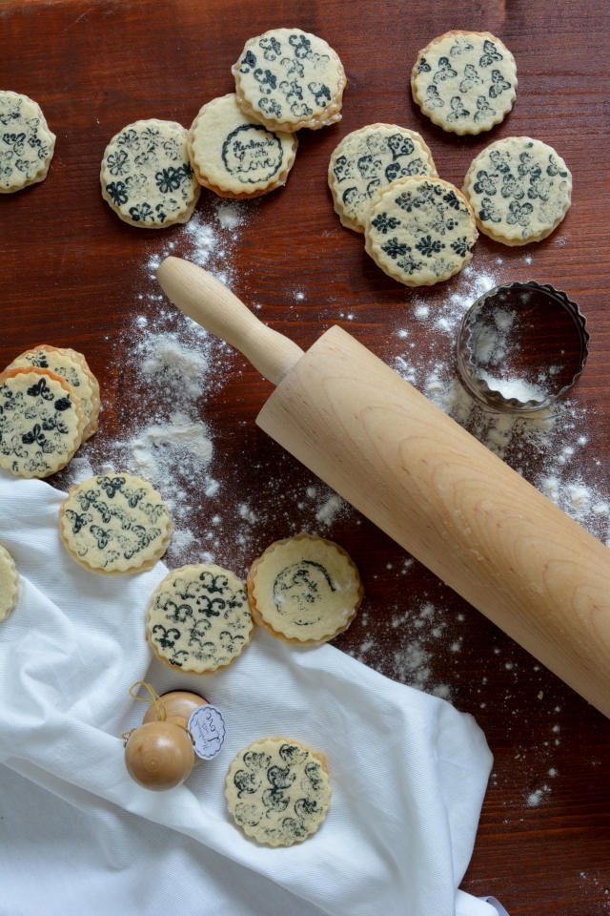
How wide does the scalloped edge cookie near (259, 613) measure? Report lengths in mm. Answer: Approx. 56 mm.
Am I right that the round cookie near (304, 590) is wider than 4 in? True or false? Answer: False.
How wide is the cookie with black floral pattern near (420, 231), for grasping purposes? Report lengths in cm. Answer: Approx. 5.7 cm.
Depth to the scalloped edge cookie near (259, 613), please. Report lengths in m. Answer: Approx. 0.536 m.
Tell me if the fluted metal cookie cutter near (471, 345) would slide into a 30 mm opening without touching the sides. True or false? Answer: False.
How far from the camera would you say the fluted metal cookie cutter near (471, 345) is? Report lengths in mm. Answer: Approx. 544 mm.
